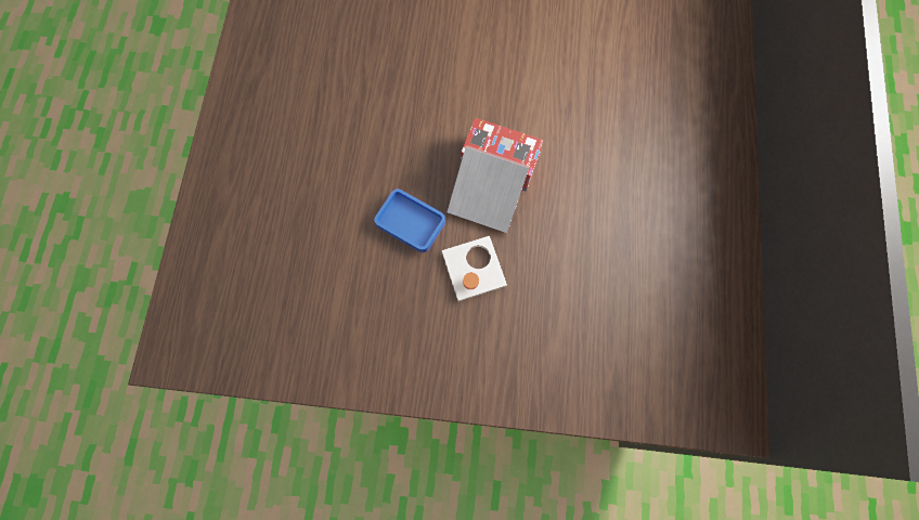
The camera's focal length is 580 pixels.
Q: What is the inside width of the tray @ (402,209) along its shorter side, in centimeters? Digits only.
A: 7
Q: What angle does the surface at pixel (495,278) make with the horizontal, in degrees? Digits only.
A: 0
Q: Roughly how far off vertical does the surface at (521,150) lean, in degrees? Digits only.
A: 90
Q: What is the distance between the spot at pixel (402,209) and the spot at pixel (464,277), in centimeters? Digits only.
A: 18
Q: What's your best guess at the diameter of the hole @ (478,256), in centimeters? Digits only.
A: 5
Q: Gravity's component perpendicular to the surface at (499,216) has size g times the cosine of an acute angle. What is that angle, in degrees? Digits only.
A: 40
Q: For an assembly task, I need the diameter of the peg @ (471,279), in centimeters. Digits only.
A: 3
